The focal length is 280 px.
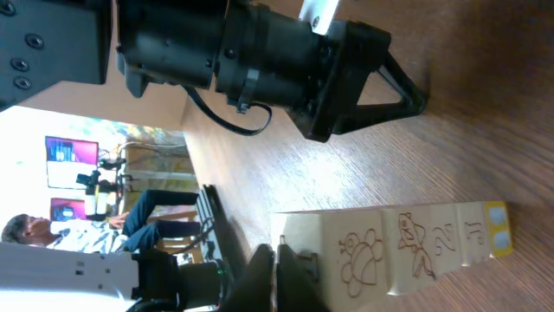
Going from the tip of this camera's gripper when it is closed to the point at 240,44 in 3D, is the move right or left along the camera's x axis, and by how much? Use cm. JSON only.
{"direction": "left", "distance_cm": 1.9}

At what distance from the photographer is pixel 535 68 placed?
0.163 m

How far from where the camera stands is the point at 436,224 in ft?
0.416

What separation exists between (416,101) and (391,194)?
0.076 m

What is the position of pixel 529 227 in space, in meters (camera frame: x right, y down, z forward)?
(0.145, 0.041, 0.158)

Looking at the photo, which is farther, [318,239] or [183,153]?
[183,153]

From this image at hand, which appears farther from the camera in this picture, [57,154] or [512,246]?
[57,154]

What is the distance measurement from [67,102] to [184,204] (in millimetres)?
1230

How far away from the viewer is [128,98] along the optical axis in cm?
72.2

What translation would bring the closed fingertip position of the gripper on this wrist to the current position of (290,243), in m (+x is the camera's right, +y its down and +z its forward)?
(0.006, -0.004, 0.004)

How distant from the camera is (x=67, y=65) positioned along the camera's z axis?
128 millimetres

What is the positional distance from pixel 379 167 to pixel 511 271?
110 millimetres

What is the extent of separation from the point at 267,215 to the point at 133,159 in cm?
191.9

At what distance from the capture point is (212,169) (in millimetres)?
567

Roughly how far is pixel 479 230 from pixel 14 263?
37.1 cm

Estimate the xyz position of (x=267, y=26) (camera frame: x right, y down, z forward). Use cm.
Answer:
(-0.4, -7.2, 15.8)

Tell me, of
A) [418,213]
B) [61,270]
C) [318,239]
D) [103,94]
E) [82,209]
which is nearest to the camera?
[318,239]

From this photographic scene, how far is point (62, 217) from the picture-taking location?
6.690 feet

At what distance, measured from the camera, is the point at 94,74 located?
135mm

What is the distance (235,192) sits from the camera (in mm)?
471

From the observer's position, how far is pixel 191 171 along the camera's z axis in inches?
87.11

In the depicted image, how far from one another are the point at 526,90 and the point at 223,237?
1.378ft

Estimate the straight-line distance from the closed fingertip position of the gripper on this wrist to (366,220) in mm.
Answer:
36

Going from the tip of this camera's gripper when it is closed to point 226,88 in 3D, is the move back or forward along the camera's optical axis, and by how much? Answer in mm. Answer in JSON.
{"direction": "forward", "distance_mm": 75}

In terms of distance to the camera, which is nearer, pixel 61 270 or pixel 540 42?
pixel 540 42

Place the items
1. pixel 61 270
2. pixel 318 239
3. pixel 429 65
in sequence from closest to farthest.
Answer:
1. pixel 318 239
2. pixel 429 65
3. pixel 61 270

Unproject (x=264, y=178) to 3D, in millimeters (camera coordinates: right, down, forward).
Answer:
(-14, 34, 398)
